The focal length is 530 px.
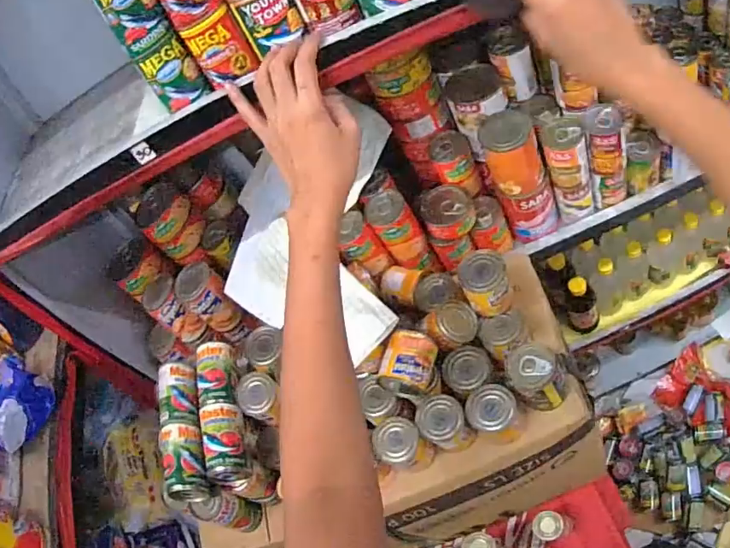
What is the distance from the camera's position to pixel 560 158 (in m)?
0.587

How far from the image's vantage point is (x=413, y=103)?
0.619 m

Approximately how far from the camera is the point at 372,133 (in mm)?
617

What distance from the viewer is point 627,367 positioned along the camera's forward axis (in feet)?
4.280

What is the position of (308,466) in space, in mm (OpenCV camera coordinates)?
(-44, 130, 341)

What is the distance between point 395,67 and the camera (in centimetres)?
59.0

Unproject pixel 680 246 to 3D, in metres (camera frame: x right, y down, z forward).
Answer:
(0.617, -0.039, 0.904)

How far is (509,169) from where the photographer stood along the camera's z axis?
594 millimetres

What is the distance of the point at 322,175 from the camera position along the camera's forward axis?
0.407 meters

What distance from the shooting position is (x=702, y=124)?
0.292m

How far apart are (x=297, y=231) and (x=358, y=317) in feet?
0.573

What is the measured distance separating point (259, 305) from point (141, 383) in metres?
0.379

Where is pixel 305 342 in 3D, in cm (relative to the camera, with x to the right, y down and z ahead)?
(-4.5, 5.0, 38.4)

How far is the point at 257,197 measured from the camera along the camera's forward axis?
0.699 metres

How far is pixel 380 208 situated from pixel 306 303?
274 millimetres
